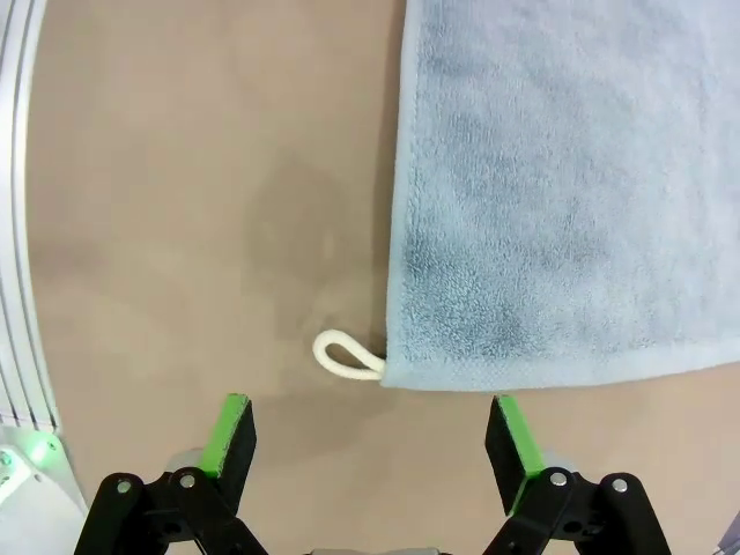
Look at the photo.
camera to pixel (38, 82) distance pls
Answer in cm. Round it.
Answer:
13 cm
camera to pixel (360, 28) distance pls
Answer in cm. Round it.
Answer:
14 cm
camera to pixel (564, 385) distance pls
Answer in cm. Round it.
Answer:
19 cm
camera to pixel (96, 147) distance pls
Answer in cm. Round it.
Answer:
14 cm
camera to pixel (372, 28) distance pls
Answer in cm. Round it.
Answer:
14 cm
